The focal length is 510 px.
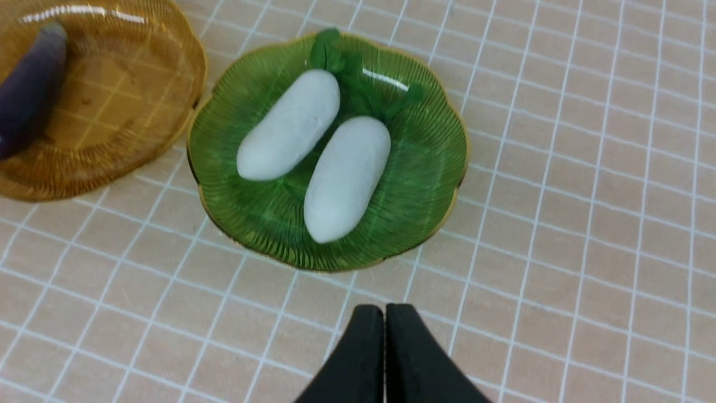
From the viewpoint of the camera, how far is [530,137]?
0.519 m

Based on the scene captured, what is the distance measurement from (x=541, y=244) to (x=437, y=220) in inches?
4.33

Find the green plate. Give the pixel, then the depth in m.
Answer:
[437, 145], 0.492 m

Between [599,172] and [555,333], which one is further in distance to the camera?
[599,172]

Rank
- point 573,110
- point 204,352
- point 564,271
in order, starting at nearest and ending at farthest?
point 204,352 < point 564,271 < point 573,110

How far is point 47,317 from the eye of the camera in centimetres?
41.6

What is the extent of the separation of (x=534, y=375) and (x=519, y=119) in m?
0.254

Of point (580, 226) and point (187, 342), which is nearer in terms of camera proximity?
point (187, 342)

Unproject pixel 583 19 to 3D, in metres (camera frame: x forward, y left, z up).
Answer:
(0.587, -0.247, 0.220)

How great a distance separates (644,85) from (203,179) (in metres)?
0.470

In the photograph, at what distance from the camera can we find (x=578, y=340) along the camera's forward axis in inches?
17.24

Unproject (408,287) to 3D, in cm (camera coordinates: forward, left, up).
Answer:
(44.7, -3.5, -6.8)

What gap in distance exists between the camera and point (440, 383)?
0.265 feet

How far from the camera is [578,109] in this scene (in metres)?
0.536

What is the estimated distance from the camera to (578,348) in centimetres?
43.5

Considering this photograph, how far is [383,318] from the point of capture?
0.108 m

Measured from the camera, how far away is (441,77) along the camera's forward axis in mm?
542

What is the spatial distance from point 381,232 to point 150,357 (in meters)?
0.216
